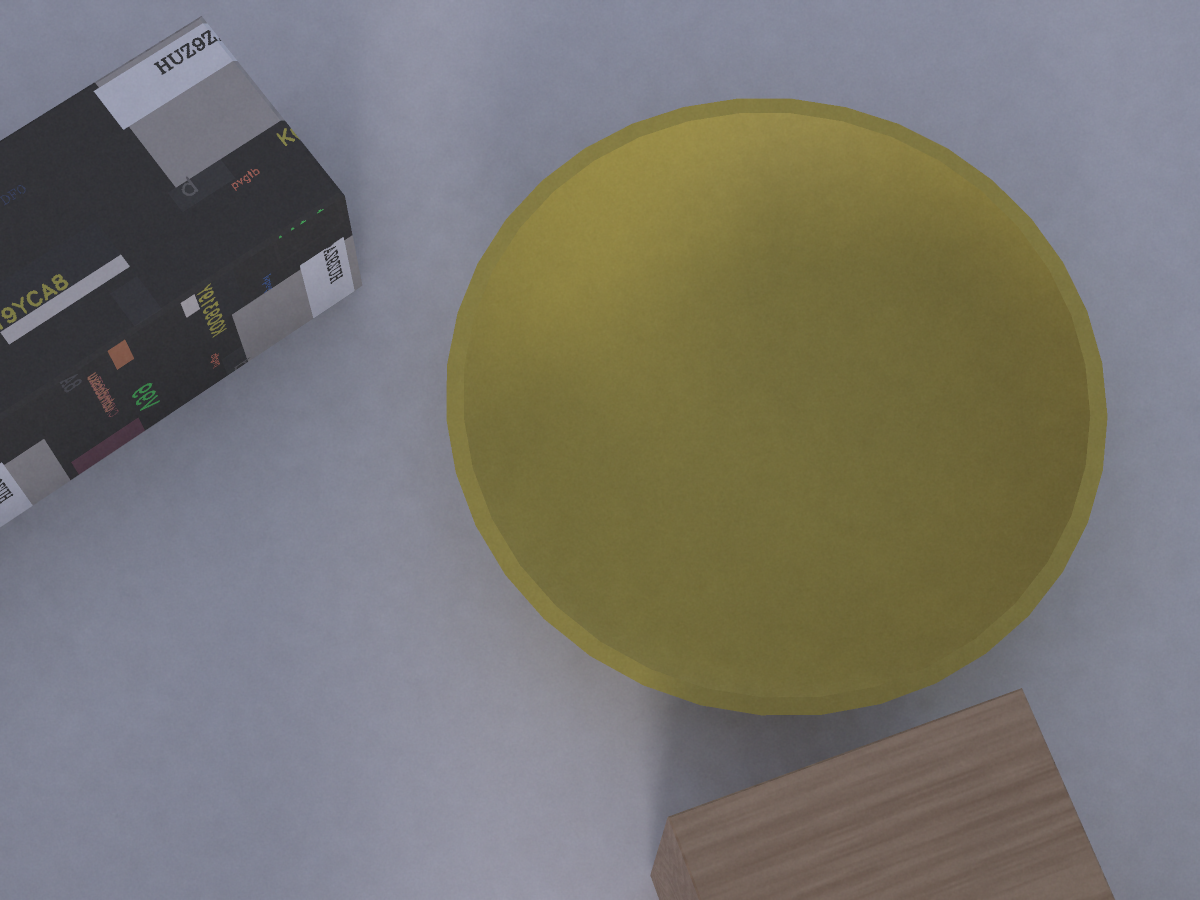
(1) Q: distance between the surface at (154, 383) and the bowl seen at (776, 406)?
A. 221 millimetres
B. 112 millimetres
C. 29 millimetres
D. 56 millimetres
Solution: B
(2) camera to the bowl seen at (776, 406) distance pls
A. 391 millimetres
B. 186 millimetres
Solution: A
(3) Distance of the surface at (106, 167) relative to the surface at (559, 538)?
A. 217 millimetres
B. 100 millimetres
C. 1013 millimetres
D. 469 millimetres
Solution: B
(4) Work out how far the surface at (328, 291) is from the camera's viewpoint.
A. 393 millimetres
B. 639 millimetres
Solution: A
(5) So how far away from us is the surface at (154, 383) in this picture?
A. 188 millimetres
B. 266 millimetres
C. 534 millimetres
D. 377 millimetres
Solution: D
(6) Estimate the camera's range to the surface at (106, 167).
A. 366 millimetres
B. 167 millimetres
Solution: A
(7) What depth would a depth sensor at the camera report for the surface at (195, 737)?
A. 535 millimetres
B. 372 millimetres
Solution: B
